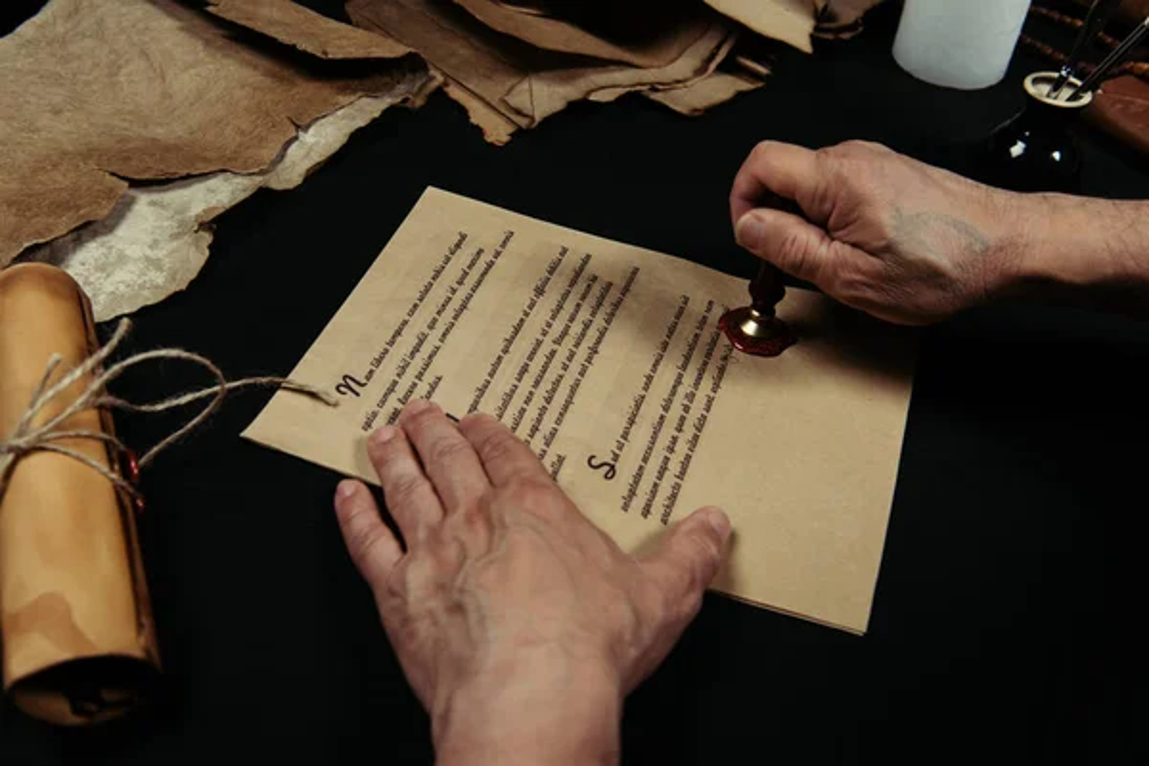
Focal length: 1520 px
Tell me the actual length of the aged parchment document at (625, 391). In meters, please. Answer in JSON. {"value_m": 0.270}
